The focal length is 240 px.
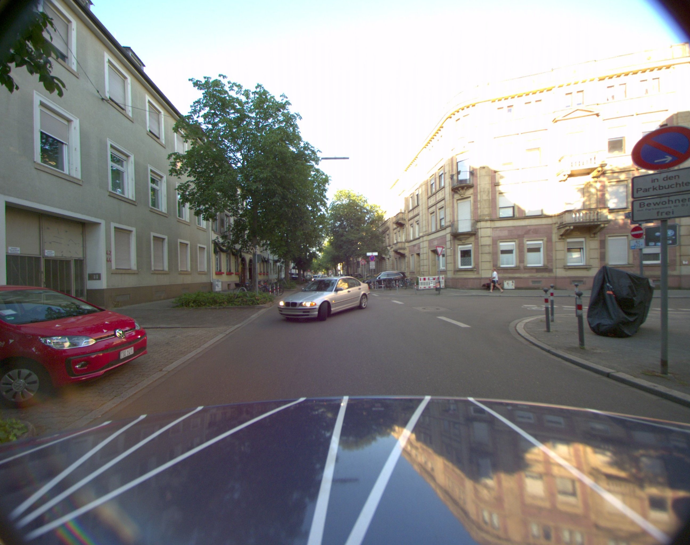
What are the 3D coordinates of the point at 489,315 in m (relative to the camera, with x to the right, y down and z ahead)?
(5.19, 1.47, 8.80)

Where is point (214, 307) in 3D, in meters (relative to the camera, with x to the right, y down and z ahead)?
(-6.22, 1.53, 11.40)

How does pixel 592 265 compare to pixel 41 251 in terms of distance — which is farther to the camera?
pixel 592 265

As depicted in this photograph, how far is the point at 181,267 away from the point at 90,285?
6278mm

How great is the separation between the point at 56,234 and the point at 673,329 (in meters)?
19.7

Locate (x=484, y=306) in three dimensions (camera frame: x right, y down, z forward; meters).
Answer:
(6.22, 1.43, 10.89)

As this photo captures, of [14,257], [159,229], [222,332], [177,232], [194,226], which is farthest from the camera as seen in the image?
[194,226]

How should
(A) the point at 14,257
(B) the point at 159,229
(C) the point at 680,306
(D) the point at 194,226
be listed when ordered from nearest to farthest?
(A) the point at 14,257, (C) the point at 680,306, (B) the point at 159,229, (D) the point at 194,226

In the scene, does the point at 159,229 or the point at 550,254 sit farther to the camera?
the point at 550,254

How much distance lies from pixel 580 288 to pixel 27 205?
1770cm

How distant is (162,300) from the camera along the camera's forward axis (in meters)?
14.0

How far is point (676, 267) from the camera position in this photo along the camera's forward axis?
14.9m

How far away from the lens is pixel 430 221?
23364mm

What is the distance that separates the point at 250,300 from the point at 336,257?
4251 cm

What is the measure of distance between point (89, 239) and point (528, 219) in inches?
970

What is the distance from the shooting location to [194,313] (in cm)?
1058

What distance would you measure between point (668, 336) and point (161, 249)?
2055 centimetres

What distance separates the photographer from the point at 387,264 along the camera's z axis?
38.4 metres

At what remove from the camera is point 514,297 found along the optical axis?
15.1 metres

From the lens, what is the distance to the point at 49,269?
8.87m

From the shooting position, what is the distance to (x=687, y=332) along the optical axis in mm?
6012

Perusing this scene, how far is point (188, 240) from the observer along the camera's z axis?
16.9 metres

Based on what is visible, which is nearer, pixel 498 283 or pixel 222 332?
pixel 222 332
